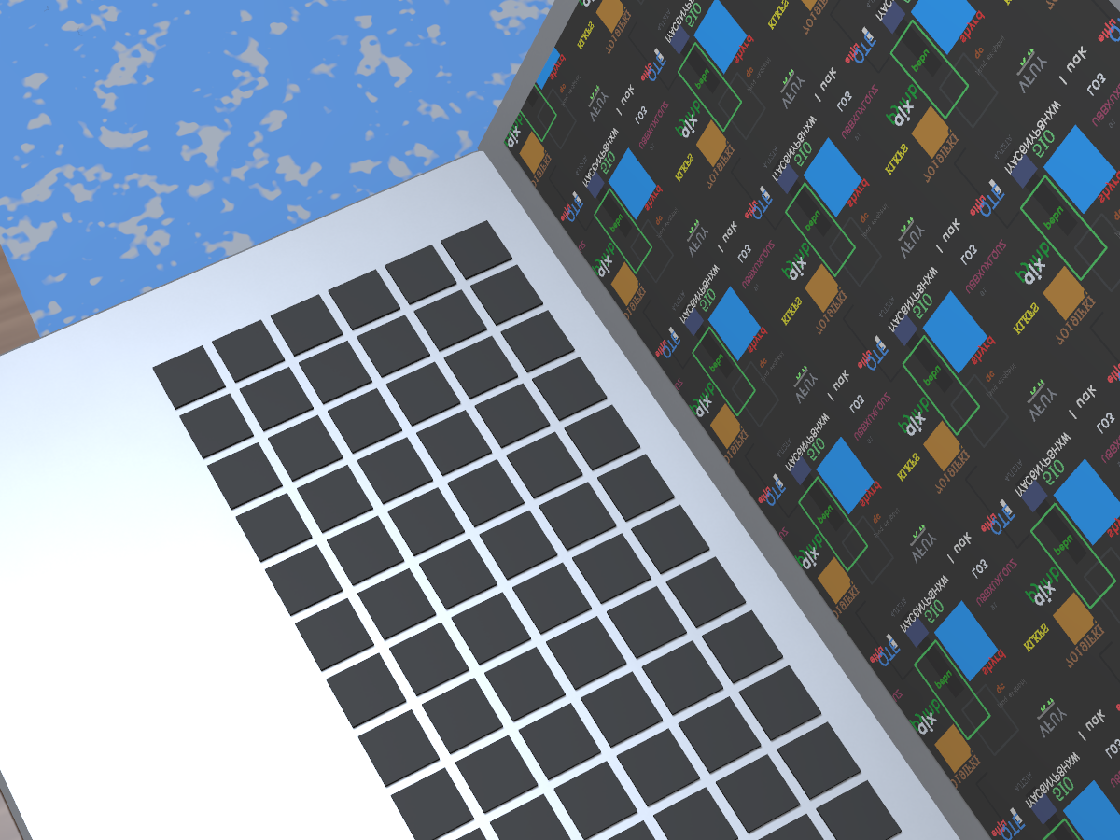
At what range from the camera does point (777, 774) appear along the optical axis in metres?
0.578

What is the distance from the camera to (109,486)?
622 mm

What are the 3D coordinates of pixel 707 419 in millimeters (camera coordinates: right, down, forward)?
(42, 0, 624)

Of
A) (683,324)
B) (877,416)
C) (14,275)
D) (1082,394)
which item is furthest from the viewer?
(14,275)

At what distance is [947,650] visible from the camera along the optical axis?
56.5 cm

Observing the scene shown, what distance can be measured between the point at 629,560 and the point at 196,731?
0.126m

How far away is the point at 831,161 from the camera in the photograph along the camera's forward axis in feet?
1.885

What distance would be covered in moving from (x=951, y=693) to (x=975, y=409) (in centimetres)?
7.5

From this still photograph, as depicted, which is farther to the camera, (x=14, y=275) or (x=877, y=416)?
(x=14, y=275)

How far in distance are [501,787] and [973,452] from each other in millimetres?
149

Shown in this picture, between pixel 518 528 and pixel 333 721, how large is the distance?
0.076 meters

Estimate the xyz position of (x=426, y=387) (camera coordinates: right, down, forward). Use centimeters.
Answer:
(-3.9, -0.9, 64.0)

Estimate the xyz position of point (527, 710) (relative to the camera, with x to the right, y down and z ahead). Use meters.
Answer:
(-0.009, 0.077, 0.587)

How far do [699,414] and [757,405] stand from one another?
0.024 metres

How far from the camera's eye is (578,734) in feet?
1.914

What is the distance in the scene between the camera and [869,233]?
0.567m

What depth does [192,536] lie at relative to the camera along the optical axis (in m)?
0.614

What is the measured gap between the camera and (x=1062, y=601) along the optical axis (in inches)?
21.03

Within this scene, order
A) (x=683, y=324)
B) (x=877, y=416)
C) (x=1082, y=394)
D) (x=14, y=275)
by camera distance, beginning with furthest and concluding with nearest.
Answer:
1. (x=14, y=275)
2. (x=683, y=324)
3. (x=877, y=416)
4. (x=1082, y=394)

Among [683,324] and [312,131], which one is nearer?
[683,324]

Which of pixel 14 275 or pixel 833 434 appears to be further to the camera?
pixel 14 275

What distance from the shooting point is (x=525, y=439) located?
2.075 feet

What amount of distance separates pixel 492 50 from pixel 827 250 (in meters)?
0.192
